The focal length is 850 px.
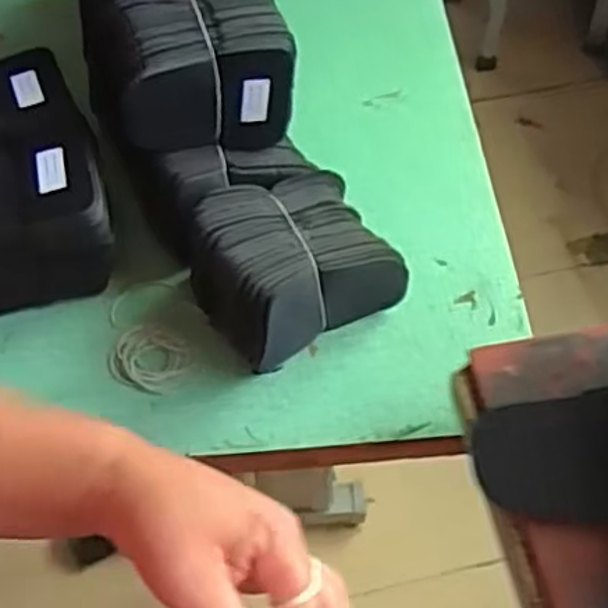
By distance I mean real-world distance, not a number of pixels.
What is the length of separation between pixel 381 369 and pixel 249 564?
328 mm

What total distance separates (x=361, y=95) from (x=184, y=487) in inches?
22.63

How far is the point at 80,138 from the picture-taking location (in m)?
0.67

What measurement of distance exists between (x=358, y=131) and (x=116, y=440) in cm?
51.3

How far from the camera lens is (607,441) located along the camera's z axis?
1.849 feet

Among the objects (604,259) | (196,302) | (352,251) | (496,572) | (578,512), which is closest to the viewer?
(578,512)

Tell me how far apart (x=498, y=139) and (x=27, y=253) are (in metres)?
1.41

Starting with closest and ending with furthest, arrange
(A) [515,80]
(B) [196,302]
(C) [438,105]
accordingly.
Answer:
(B) [196,302] → (C) [438,105] → (A) [515,80]

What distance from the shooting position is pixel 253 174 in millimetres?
698

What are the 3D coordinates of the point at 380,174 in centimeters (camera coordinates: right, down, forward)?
(7.3, -12.4, 80.8)

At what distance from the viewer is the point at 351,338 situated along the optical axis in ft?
2.33

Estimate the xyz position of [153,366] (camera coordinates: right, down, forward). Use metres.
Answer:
(-0.122, 0.050, 0.691)

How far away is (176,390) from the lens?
0.68 metres

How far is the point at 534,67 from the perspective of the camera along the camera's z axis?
1993 millimetres

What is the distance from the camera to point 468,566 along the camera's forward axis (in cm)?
130.3

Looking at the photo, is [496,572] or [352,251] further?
[496,572]

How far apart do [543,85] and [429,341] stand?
143.2cm

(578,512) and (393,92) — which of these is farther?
(393,92)

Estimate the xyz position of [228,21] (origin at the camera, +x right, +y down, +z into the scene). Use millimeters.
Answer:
(-61, -228, 675)

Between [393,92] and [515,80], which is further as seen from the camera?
[515,80]

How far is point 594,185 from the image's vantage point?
172.1cm

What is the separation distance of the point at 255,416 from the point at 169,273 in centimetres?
15.9

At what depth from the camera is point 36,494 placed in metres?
0.41
